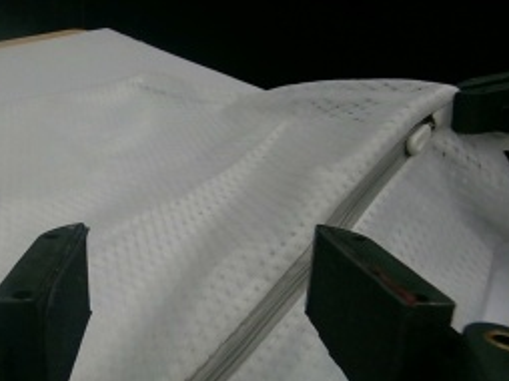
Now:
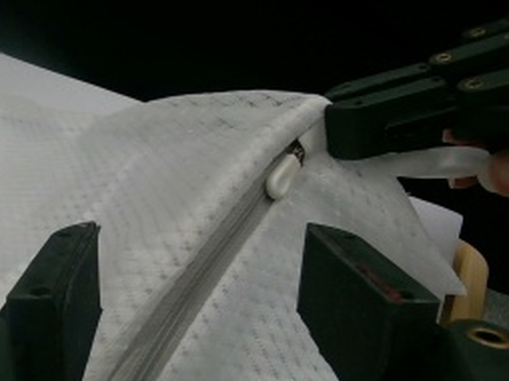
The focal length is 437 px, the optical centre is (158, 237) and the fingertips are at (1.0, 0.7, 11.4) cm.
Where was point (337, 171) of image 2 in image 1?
[457, 142]
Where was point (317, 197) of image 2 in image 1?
[439, 160]
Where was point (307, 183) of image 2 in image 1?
[434, 148]
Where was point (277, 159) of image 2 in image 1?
[415, 127]
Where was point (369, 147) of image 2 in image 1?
[486, 124]
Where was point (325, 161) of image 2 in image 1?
[449, 134]
